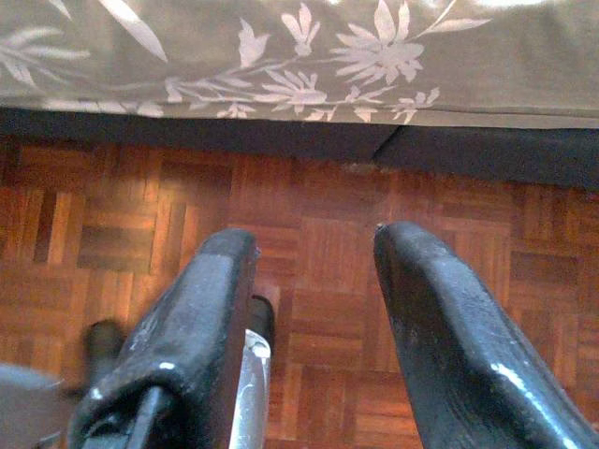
how far is point (99, 331) from point (557, 262) in real life
a. 87.6cm
b. 42.4cm
Answer: a.
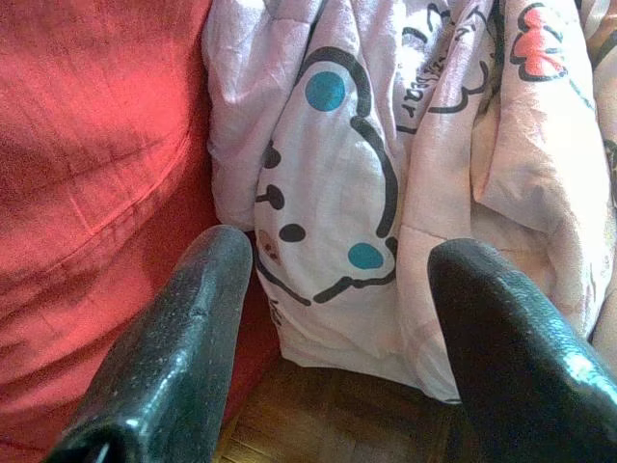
how far is point (333, 401) from point (154, 63) in real life
a. 88.1cm
b. 54.8cm
c. 227.6cm
d. 141.6cm
Answer: b.
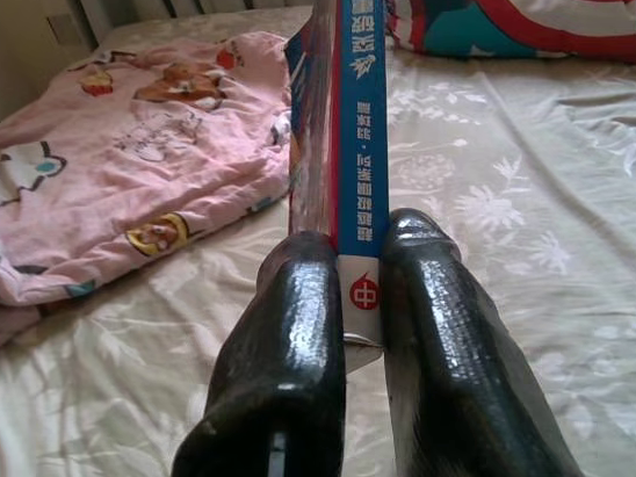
how far is point (486, 154) from point (214, 312) in real life
a. 28.5cm
b. 47.8cm
Answer: b.
